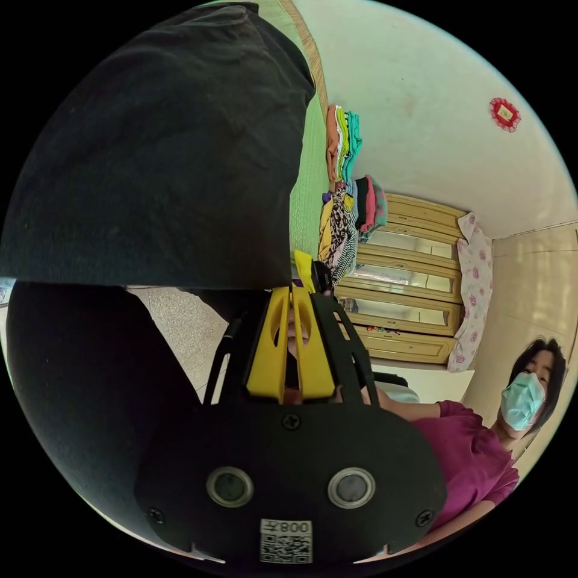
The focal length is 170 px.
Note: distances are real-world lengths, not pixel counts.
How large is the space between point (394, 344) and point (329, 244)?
5.505ft

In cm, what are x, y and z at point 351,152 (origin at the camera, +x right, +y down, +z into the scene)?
(33.5, -77.4, 69.7)

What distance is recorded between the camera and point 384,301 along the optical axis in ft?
6.082

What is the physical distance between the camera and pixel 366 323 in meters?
1.873

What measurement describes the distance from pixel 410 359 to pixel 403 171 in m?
2.199

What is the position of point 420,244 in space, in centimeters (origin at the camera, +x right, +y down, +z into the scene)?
(158.0, -59.4, 165.4)

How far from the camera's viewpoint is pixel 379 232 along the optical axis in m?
1.816

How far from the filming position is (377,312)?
1898mm

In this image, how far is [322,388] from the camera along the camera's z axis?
0.062 meters

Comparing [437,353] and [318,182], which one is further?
[437,353]

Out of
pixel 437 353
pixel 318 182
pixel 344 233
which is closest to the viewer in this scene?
pixel 318 182

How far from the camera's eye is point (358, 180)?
1.322 m

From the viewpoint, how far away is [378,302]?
1.880 m

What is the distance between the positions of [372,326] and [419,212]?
1538 mm

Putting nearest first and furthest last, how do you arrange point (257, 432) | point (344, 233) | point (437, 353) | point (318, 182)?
1. point (257, 432)
2. point (318, 182)
3. point (344, 233)
4. point (437, 353)

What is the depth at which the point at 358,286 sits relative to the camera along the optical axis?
6.337 feet

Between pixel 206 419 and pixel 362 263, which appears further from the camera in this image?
pixel 362 263

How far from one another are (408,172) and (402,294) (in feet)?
4.542

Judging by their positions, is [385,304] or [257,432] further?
[385,304]

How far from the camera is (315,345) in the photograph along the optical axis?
0.263 feet

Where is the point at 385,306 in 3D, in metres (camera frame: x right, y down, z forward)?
(1.146, 0.151, 1.859)

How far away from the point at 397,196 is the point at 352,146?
143.4cm

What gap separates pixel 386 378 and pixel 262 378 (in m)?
1.422
